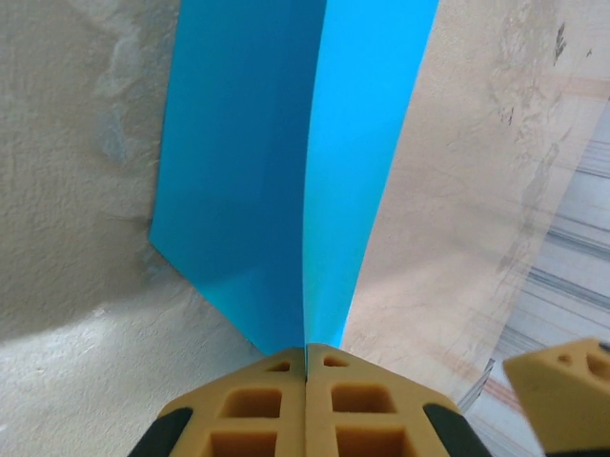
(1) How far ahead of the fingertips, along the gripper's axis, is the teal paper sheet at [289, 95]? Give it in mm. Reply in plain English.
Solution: 9 mm along the approach axis.
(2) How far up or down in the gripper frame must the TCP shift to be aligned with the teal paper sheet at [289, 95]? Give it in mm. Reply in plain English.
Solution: Go 63 mm up.
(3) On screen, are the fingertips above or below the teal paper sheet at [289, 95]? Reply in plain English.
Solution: The fingertips appear below the teal paper sheet at [289, 95] in the photo.
